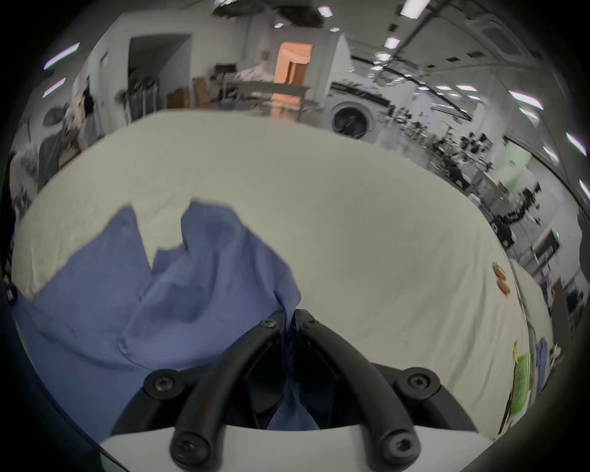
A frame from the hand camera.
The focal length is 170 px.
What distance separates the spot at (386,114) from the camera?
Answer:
1207 mm
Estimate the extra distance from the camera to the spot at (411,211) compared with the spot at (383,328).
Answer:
166 mm
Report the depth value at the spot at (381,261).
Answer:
224 mm
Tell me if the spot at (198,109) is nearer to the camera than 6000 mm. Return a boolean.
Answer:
true
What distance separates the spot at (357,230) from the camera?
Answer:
256 mm
